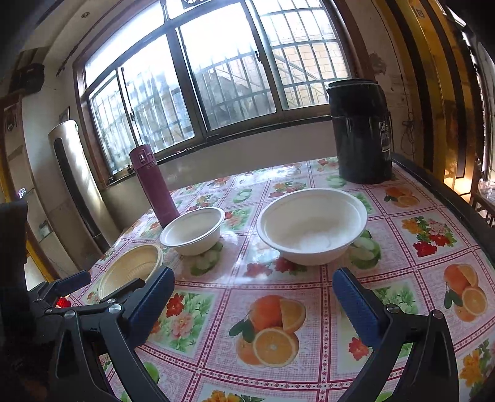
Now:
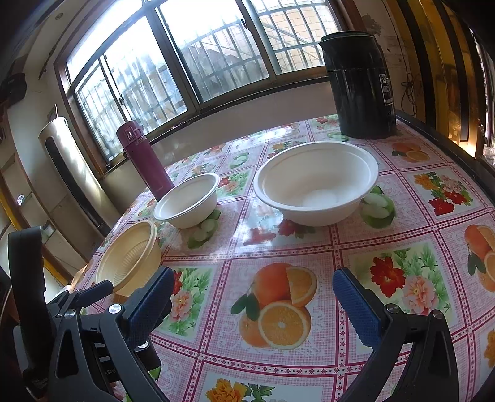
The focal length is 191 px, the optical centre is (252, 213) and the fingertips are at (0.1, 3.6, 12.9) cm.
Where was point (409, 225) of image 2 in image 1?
[391, 267]
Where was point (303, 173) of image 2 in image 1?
[300, 216]
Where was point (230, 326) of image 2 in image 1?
[227, 345]
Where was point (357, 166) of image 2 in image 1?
[350, 214]
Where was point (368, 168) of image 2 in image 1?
[359, 217]
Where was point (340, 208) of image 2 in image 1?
[330, 252]
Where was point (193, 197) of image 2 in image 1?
[197, 228]
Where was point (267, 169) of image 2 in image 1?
[269, 211]
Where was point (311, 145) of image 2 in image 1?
[311, 191]
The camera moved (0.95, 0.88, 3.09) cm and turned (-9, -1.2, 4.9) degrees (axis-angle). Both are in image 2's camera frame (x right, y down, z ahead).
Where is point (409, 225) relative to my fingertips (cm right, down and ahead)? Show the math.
Same point in image 1: (391, 267)
Lens distortion: too large to triangulate
Depth ≈ 15.9 cm
Right of the camera ≈ 17.5 cm
Down from the camera ≈ 1.4 cm
Offset = (right, down, depth) - fingertips = (17.5, 1.4, 15.9) - (0.1, 3.6, 12.9) = (17.4, -2.2, 3.0) cm
Between the fingers? no
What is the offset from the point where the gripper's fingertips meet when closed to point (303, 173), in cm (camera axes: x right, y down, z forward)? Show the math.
Same point in image 1: (300, 216)
Lens distortion: small
Without the rotation = (300, 216) rotated by (9, 1.2, -4.9) degrees = (304, 181)
Disparity in y = 181 - 173 = 8 px, too small to triangulate
Depth ≈ 26.7 cm
Right of the camera ≈ 7.4 cm
Down from the camera ≈ -5.9 cm
Offset = (right, down, depth) - fingertips = (7.4, -5.9, 26.7) - (0.1, 3.6, 12.9) = (7.3, -9.5, 13.8) cm
Between the fingers? no
